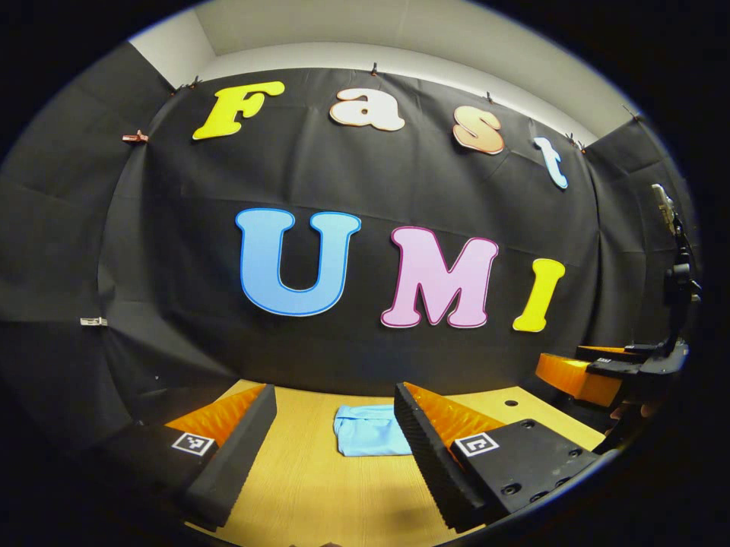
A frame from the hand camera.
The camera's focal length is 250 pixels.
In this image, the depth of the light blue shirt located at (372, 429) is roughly 51.8 cm.
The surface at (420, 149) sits 65.2 cm from the camera.
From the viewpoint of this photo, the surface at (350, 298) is 64.3 cm away.
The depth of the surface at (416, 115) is 65.1 cm.
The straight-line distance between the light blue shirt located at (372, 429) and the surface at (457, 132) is 105.8 cm.
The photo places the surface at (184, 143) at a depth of 54.4 cm.
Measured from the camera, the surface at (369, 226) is 64.0 cm away.
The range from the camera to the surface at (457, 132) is 66.5 cm.
